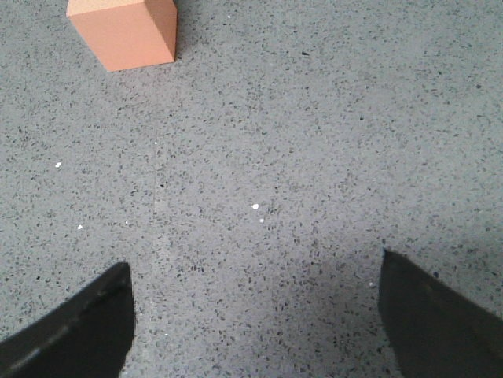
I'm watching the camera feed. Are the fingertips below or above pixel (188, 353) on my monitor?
above
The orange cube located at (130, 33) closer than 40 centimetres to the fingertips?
yes
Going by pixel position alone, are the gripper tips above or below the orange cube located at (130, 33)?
below
